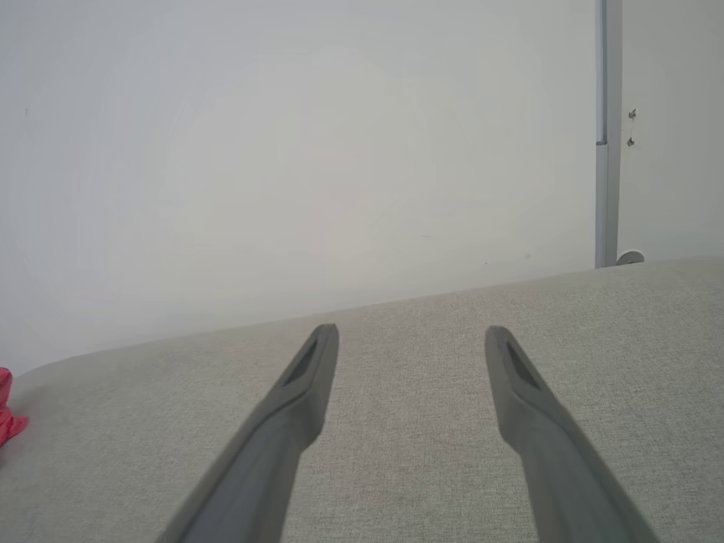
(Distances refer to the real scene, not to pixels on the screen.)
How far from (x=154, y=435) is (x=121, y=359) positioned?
22.8cm

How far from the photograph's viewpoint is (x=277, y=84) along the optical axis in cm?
49.3

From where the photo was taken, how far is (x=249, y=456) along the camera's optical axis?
0.233 feet

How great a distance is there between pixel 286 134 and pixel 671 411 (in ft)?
1.68

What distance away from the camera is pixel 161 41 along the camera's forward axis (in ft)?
1.60

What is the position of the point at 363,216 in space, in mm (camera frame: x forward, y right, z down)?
(559, 3, -82)

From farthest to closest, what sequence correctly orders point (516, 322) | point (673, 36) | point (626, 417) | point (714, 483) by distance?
1. point (673, 36)
2. point (516, 322)
3. point (626, 417)
4. point (714, 483)

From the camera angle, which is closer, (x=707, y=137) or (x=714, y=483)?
(x=714, y=483)

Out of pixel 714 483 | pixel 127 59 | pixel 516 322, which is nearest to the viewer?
pixel 714 483

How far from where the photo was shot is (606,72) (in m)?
0.44

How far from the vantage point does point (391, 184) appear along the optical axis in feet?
1.74

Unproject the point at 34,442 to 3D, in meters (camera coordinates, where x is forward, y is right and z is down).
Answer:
(0.411, -0.341, 0.178)

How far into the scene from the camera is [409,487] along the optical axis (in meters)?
0.23

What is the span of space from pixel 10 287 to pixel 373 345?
725 mm

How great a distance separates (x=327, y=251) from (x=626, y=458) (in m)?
0.47

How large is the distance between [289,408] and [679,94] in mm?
626

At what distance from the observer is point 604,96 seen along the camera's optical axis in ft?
1.48

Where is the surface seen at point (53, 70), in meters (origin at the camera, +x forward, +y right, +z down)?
(0.523, -0.412, -0.269)

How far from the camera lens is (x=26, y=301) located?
0.72m

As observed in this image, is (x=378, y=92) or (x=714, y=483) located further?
(x=378, y=92)

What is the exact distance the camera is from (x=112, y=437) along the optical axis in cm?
37.2

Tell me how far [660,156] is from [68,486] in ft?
2.52

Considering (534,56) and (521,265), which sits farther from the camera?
(521,265)
